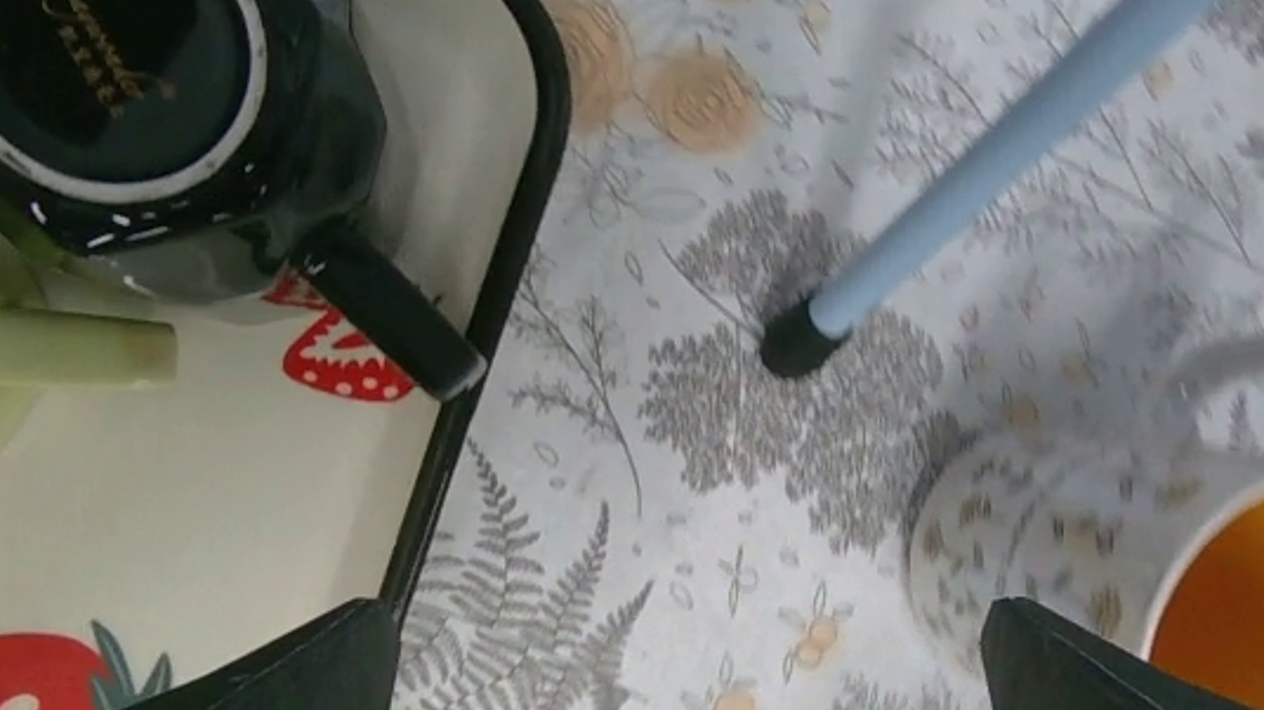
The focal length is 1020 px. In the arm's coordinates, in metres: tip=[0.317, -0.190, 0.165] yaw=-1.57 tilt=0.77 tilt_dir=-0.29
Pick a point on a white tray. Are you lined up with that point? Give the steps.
White tray: pixel (187, 510)
Where the gripper would land, going straight down: (562, 470)
Offset right in the picture ≈ -0.100 m
Offset up in the picture ≈ -0.007 m
Picture right, in the arm's axes = (cos(yaw), sin(yaw)) = (cos(-1.57), sin(-1.57)) = (0.001, -1.000)
Picture up, in the arm's axes = (-sin(yaw), cos(yaw)) = (1.000, 0.001)
Move = offset right × picture right + offset up × picture up = -0.100 × (0.001, -1.000) + (-0.007) × (1.000, 0.001) = (-0.007, 0.100) m
Goal = tip + move = (0.317, -0.190) + (-0.007, 0.100) = (0.310, -0.090) m
Length of the move = √((-0.007)² + 0.100²) = 0.100 m
Lined up (within 0.02 m)? 0.100 ≥ 0.02, so no
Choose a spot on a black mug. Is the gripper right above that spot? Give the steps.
Black mug: pixel (133, 81)
Where the gripper would land, going straight down: (562, 470)
Offset right in the picture ≈ -0.079 m
Offset up in the picture ≈ 0.079 m
Picture right, in the arm's axes = (cos(yaw), sin(yaw)) = (cos(-1.57), sin(-1.57)) = (0.001, -1.000)
Picture up, in the arm's axes = (-sin(yaw), cos(yaw)) = (1.000, 0.001)
Move = offset right × picture right + offset up × picture up = -0.079 × (0.001, -1.000) + 0.079 × (1.000, 0.001) = (0.079, 0.079) m
Goal = tip + move = (0.317, -0.190) + (0.079, 0.079) = (0.396, -0.111) m
Length of the move = √(0.079² + 0.079²) = 0.112 m
Lined up (within 0.02 m)? 0.112 ≥ 0.02, so no
